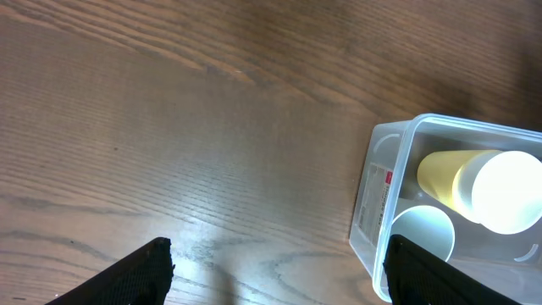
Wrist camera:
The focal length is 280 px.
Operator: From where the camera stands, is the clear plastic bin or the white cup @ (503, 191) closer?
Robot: The white cup.
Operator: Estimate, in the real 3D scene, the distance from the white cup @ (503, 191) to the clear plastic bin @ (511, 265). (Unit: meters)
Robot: 0.232 m.
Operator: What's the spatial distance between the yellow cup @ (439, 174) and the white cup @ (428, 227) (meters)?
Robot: 0.057 m.
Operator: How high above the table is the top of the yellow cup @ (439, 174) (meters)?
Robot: 0.106 m.
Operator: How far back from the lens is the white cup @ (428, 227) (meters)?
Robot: 0.283 m.
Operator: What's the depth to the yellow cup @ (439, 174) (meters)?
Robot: 0.294 m.
